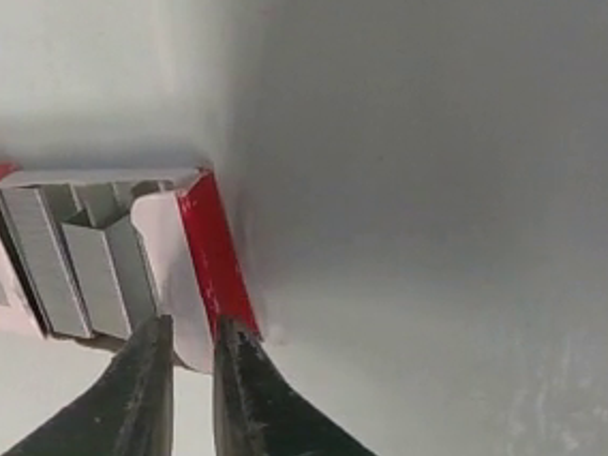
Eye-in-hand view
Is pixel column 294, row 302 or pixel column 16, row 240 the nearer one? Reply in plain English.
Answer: The closer one is pixel column 294, row 302.
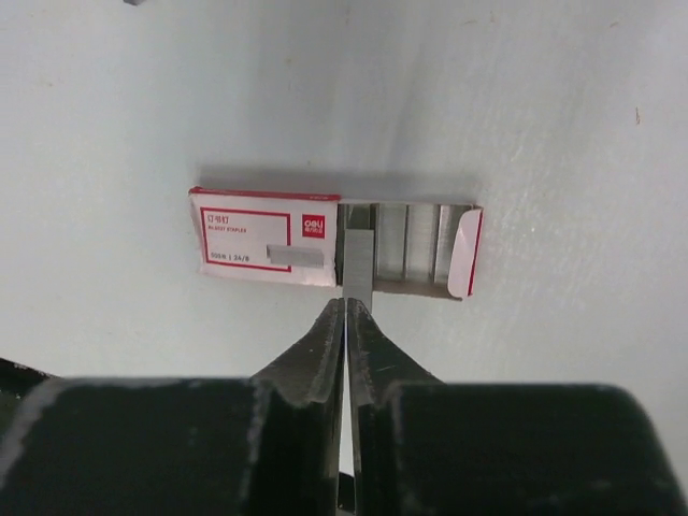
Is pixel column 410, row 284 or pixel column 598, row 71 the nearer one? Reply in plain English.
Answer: The closer one is pixel column 598, row 71.
